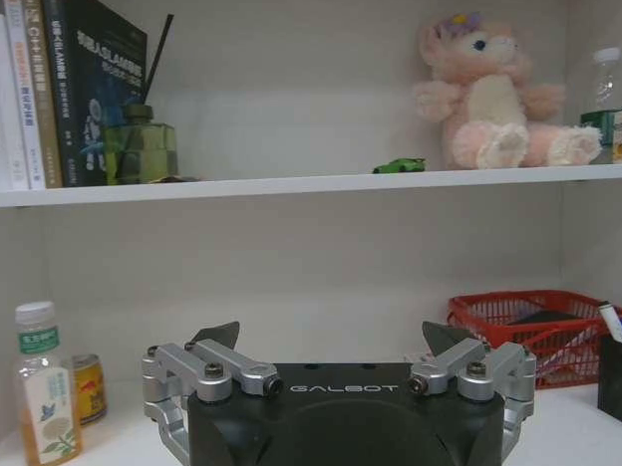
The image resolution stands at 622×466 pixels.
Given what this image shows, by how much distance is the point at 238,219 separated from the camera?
0.71m

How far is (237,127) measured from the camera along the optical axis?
69.5cm

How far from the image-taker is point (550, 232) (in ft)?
2.54

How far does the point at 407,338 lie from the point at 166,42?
0.69m

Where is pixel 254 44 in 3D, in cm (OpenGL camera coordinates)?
(-9.8, 32.7, -68.4)

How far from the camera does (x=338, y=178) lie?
0.48 metres

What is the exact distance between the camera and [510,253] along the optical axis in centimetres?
77.0

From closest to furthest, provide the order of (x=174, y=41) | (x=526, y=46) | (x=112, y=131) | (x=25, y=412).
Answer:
1. (x=25, y=412)
2. (x=112, y=131)
3. (x=174, y=41)
4. (x=526, y=46)

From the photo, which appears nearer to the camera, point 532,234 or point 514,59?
point 514,59

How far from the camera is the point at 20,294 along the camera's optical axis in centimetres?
61.0

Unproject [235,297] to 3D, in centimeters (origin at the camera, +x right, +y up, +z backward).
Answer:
(-13.9, -11.9, -72.3)

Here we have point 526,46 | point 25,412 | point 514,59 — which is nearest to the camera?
point 25,412

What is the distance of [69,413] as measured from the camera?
499mm

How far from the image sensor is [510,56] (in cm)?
61.7

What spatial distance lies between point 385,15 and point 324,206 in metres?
0.36

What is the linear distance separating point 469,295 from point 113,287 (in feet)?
2.21

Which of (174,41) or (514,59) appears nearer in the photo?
(514,59)

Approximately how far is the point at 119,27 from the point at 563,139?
2.189ft

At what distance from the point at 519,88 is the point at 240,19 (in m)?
0.49

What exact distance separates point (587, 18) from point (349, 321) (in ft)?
2.25

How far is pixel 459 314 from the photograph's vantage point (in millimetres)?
687

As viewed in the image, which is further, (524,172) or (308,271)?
(308,271)

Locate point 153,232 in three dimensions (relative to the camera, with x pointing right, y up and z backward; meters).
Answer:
(-0.281, 0.000, -0.699)
